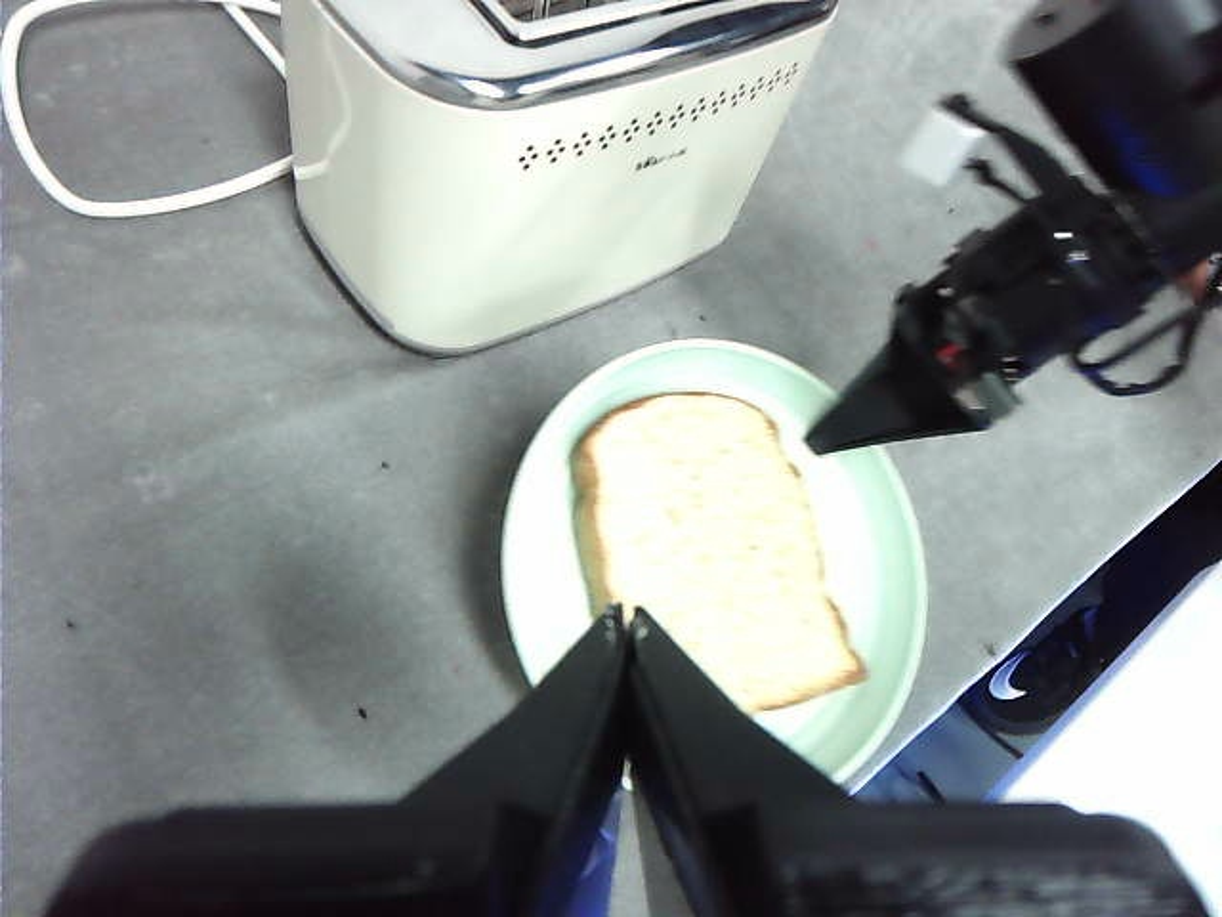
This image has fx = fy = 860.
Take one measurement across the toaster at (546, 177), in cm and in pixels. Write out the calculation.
Actual size: about 24.9 cm
Edge pixels: (294, 177), (757, 177)
Size in the image = 757 - 294 = 463 px
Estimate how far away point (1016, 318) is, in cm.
33.5
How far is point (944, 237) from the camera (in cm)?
63.1
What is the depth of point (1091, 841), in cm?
5.4
